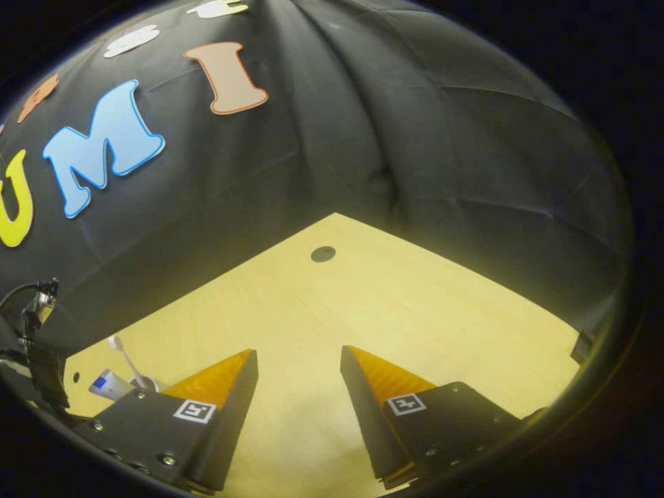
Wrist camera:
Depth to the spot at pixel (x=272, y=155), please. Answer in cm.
The spot at pixel (x=272, y=155) sits about 54.8 centimeters away.

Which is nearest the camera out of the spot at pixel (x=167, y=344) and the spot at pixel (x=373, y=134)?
Closer: the spot at pixel (x=167, y=344)

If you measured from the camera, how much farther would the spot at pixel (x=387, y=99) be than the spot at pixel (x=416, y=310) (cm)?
19.5 centimeters more distance.

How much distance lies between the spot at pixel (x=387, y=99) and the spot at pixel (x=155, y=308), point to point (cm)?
roughly 95.0 centimeters

